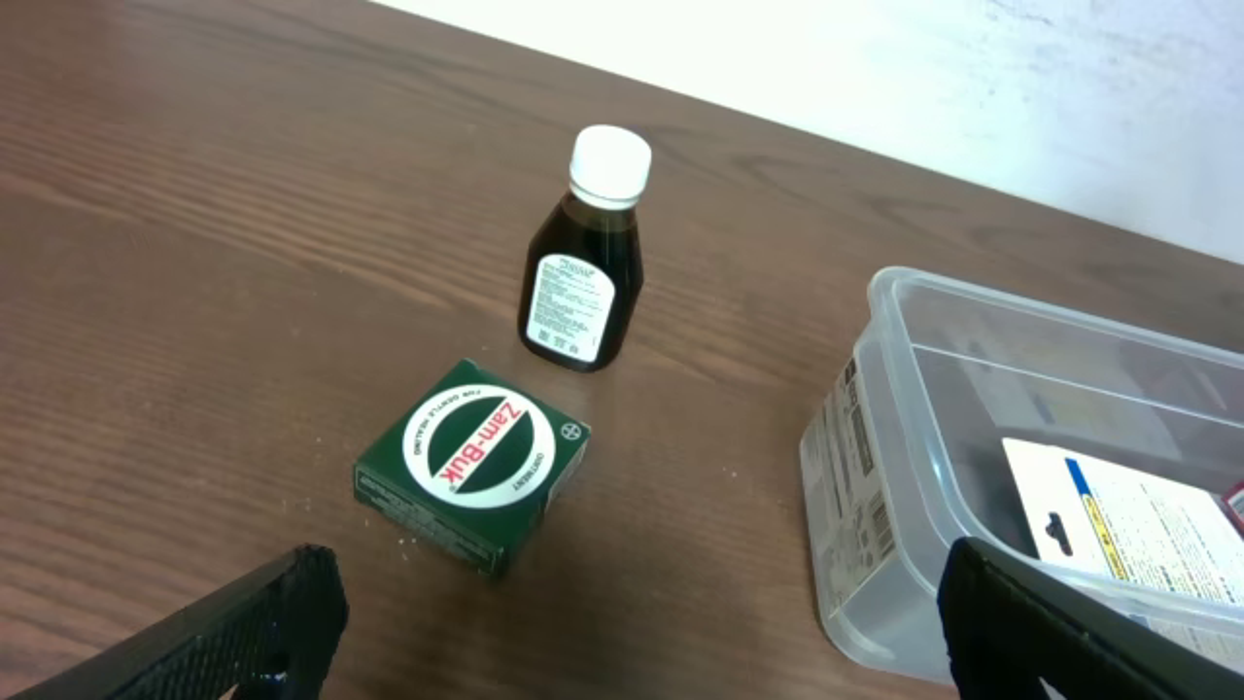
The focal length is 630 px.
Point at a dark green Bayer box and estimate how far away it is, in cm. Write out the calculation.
Location: (463, 473)
Endpoints: (424, 538), (510, 388)
Span in pixels = sqrt((510 - 424)^2 + (538 - 388)^2) = 173 px
Actual span: about 6.5 cm
Distance = focal length * actual span / span in pixels = 630 * 6.5 / 173 = 23.7 cm
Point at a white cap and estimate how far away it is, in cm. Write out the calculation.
Location: (611, 158)
Endpoints: (599, 207), (619, 128)
Span in pixels = sqrt((619 - 599)^2 + (207 - 128)^2) = 81 px
Actual span: about 3.3 cm
Distance = focal length * actual span / span in pixels = 630 * 3.3 / 81 = 25.7 cm
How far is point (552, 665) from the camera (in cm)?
21.5
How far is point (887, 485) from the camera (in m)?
0.198
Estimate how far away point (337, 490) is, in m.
0.239
